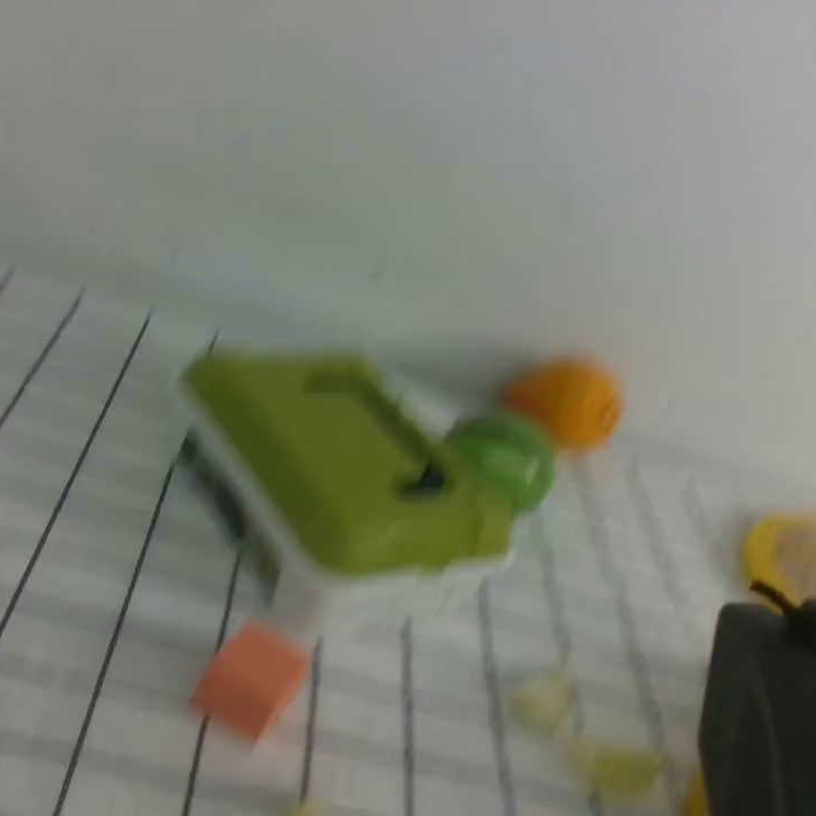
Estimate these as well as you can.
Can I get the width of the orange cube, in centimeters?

3.4 centimetres.

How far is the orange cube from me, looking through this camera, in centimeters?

39.9 centimetres.

